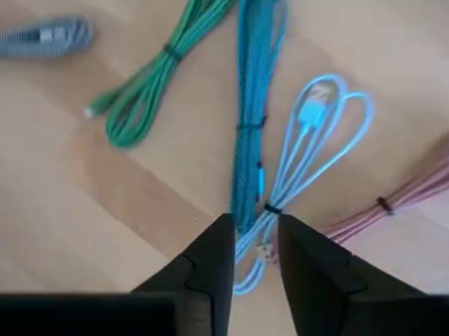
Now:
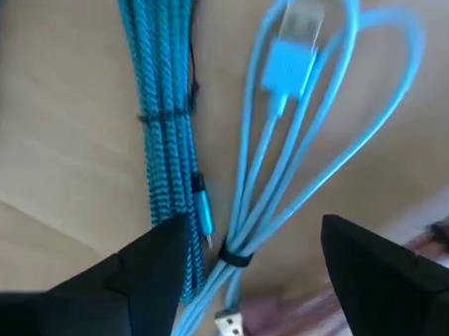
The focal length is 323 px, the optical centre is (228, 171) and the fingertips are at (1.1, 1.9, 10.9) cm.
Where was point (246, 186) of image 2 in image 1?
[284, 169]
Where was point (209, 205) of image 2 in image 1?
[264, 176]
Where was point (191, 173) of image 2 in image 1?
[257, 158]
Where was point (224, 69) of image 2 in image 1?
[281, 109]
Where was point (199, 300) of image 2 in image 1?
[249, 234]
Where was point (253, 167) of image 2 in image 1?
[288, 160]
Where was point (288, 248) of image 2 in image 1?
[308, 201]
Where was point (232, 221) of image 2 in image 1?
[273, 189]
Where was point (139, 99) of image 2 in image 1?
[238, 117]
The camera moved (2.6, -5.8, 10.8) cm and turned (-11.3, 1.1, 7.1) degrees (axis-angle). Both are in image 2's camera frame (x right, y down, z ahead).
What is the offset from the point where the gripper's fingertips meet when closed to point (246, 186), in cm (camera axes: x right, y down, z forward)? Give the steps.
Same point in image 1: (284, 169)
Lens distortion: small
Corrected for the turn = (284, 169) rotated by (11.3, -1.1, -7.1) degrees = (274, 98)
Disparity in y = 98 - 186 = -88 px
Pixels from centre = 98 - 171 = -73 px
Depth = (focal length * move down - pixels from centre * move ahead) / disparity = (323 * (-5.8) - (-73) * 10.8) / (-88) = (-1873.4 - (-788.4)) / (-88) = -1085 / (-88) = 12.3 cm
Right of the camera = (x - centre x) * depth / focal length = (246 - 228) * 12.3 / 323 = 0.7 cm
Down from the camera = (y - centre y) * depth / focal length = (186 - 171) * 12.3 / 323 = 0.6 cm
From the fingertips = (right, down, depth) - fingertips = (0.7, 0.6, 12.3) - (1.1, 1.9, 10.9) = (-0.4, -1.3, 1.4) cm
If I closed now, would that point be between the fingertips? no
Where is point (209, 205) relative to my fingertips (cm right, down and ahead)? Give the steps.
Same point in image 1: (264, 176)
Lens distortion: small
Corrected for the turn = (264, 176) rotated by (11.3, -1.1, -7.1) degrees = (255, 108)
Disparity in y = 108 - 205 = -97 px
Pixels from centre = 108 - 171 = -63 px
Depth = (focal length * move down - pixels from centre * move ahead) / disparity = (323 * (-5.8) - (-63) * 10.8) / (-97) = (-1873.4 - (-680.4)) / (-97) = -1193 / (-97) = 12.3 cm
Right of the camera = (x - centre x) * depth / focal length = (209 - 228) * 12.3 / 323 = -0.7 cm
Down from the camera = (y - centre y) * depth / focal length = (205 - 171) * 12.3 / 323 = 1.3 cm
From the fingertips = (right, down, depth) - fingertips = (-0.7, 1.3, 12.3) - (1.1, 1.9, 10.9) = (-1.8, -0.6, 1.4) cm
If I closed now, would that point be between the fingertips? maybe
